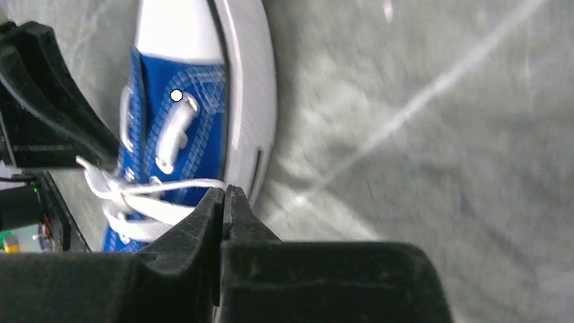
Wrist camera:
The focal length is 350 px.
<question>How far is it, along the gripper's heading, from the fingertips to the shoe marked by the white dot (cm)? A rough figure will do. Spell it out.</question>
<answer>four centimetres</answer>
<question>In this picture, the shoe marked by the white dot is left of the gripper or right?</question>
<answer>left</answer>
